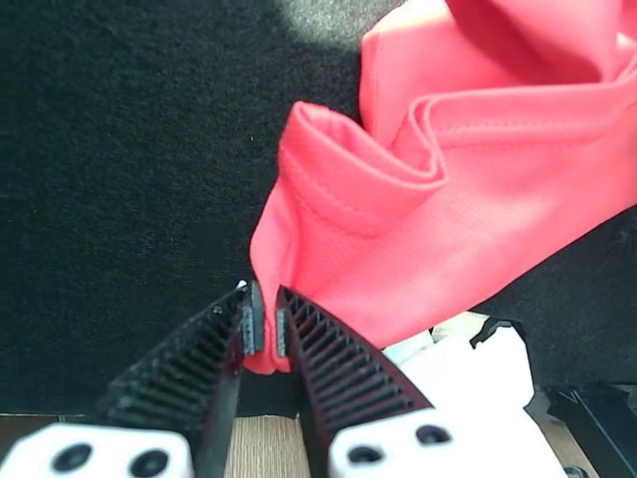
Would point <92, 123> be more than 16 in from the camera in this shot? Return JSON. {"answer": false}
Tell me how far it is between point <108, 25> and point <94, 39>. Use inches. Return JSON. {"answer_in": 0.3}
Depth of point <108, 25> from the viewer? Use inches. Return JSON. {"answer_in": 6.4}
Which one is closer to the lens, point <186, 248> or point <378, 21>, in this image? Return JSON. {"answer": "point <378, 21>"}
Is the separation between point <94, 39> and the camera under 5 in? Return JSON. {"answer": false}
From point <186, 248>, how far is point <456, 225>? Use inches. Return JSON. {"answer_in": 4.7}
What's the distance from my viewpoint to point <67, 83>? Use inches. Return JSON. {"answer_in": 6.7}
